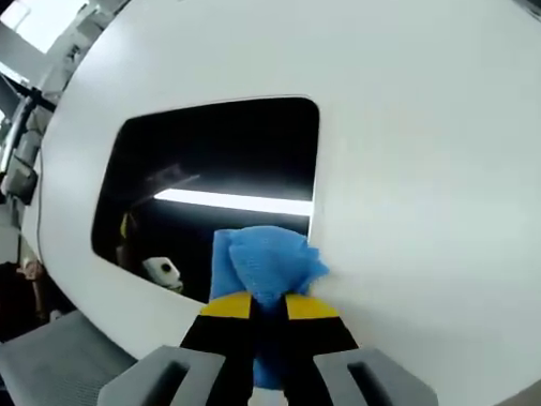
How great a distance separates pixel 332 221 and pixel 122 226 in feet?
0.603

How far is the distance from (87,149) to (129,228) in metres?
0.188

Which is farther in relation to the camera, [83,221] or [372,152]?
[83,221]

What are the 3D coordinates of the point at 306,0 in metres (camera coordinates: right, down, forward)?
(0.051, -0.250, 0.193)

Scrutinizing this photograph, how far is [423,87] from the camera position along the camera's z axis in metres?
0.135

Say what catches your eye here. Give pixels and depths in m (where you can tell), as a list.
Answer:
- dark rectangular mirror (213, 181)
- blue cleaning cloth (261, 265): 0.104 m

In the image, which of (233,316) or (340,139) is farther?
(340,139)

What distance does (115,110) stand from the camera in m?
0.242

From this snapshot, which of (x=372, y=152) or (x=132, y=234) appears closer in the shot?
(x=372, y=152)

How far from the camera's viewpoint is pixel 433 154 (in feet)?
0.411

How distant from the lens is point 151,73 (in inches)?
9.29

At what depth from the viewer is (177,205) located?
0.546 feet

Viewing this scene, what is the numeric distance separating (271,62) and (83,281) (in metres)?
0.325

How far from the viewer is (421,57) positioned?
14.0 cm

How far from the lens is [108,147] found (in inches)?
8.85

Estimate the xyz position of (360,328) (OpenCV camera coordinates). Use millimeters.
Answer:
(57, 78, 117)

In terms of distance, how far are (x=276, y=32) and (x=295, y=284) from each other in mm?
234

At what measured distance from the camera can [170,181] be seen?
173 mm
